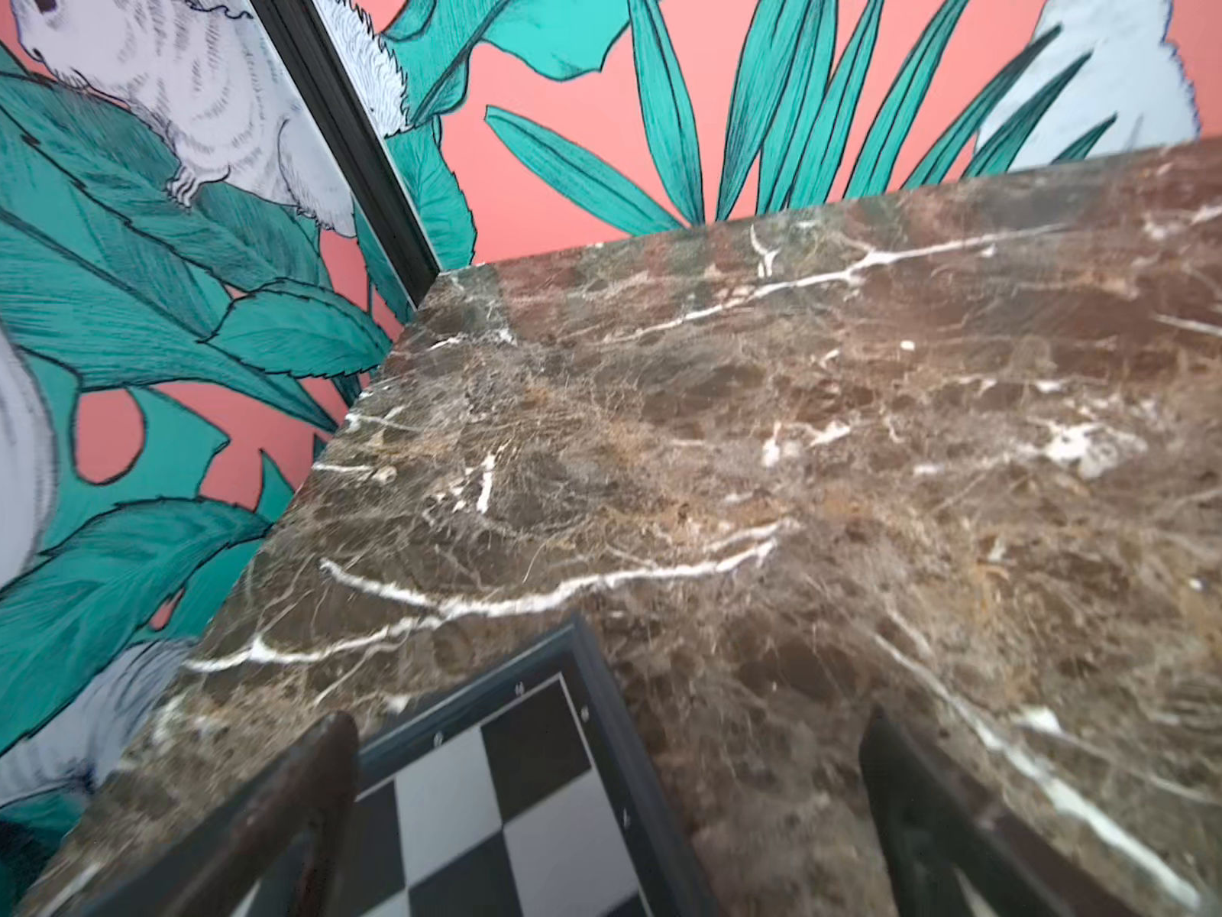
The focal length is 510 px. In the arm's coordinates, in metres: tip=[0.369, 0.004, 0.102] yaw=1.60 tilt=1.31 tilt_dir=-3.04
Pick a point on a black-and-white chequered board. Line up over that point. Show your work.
Black-and-white chequered board: pixel (490, 793)
Where the gripper would land: (650, 823)
Offset right in the image ≈ -0.045 m
Offset up in the image ≈ 0.009 m
Image right, in the arm's axes = (cos(yaw), sin(yaw)) = (cos(1.60), sin(1.60)) = (-0.029, 1.000)
Image up, in the arm's axes = (-sin(yaw), cos(yaw)) = (-1.000, -0.029)
Move = offset right * image right + offset up * image up = -0.045 * (-0.029, 1.000) + 0.009 * (-1.000, -0.029) = (-0.008, -0.045) m
Target = tip + move = (0.369, 0.004) + (-0.008, -0.045) = (0.361, -0.041) m
Length of the move = sqrt((-0.008)^2 + (-0.045)^2) = 0.046 m
Lined up already (within 0.02 m)? 0.046 >= 0.02, so no
